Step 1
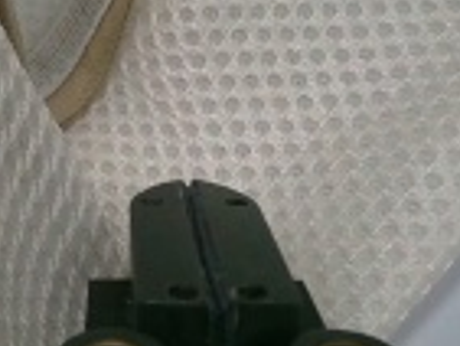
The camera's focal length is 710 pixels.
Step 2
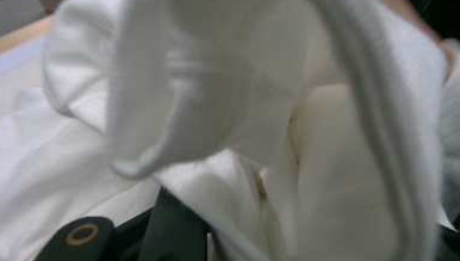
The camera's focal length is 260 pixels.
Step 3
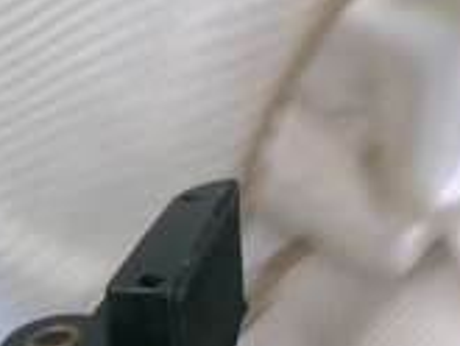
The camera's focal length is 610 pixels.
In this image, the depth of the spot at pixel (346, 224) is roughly 17.4cm.
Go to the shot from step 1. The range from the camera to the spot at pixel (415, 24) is 14.6cm.
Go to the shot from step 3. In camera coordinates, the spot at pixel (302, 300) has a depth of 17.7cm.
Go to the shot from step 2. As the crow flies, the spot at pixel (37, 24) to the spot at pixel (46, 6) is 157.1cm.
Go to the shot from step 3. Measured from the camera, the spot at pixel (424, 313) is 16.6cm away.
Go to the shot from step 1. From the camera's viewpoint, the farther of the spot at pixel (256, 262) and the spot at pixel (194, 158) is the spot at pixel (194, 158).
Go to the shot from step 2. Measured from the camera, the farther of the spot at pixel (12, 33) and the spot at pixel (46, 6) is the spot at pixel (46, 6).
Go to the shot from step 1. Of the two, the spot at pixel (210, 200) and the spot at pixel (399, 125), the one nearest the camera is the spot at pixel (210, 200).
